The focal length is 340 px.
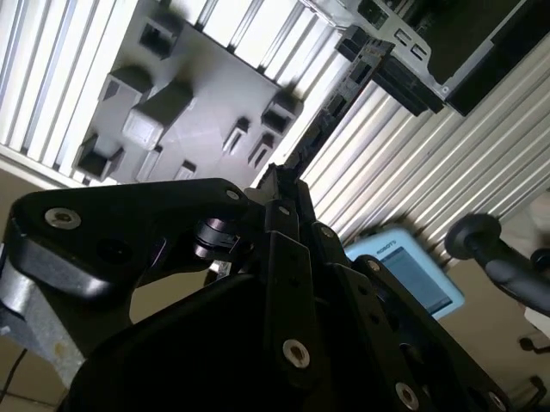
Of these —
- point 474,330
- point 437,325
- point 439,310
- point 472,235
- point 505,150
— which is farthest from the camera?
point 474,330

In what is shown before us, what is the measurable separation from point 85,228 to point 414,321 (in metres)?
0.087

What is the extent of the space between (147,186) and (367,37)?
202 millimetres

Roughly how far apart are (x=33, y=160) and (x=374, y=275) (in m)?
0.485

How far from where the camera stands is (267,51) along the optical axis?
0.374m

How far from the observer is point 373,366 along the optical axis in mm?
67

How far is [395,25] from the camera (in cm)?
21.3

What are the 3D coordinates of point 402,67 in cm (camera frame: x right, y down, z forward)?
(9.0, -9.8, 23.9)

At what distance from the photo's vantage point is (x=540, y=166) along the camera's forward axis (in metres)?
0.453

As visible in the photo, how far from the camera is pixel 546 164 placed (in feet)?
1.480

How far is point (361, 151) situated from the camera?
43.7 cm

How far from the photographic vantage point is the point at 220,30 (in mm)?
363

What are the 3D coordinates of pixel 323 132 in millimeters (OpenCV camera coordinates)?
(22, -34, 157)

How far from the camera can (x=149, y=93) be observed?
383mm

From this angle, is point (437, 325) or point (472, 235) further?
point (472, 235)

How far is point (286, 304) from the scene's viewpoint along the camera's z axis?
7.5 cm

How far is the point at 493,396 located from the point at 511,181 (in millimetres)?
478

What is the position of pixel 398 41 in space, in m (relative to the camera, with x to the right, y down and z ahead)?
(0.080, -0.106, 0.217)

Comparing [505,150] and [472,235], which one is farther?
[472,235]

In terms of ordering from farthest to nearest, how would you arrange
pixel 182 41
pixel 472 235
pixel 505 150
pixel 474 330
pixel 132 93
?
pixel 474 330 > pixel 472 235 > pixel 505 150 > pixel 132 93 > pixel 182 41

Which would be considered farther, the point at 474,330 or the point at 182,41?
the point at 474,330

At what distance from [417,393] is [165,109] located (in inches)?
11.70

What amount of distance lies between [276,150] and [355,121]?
102 mm
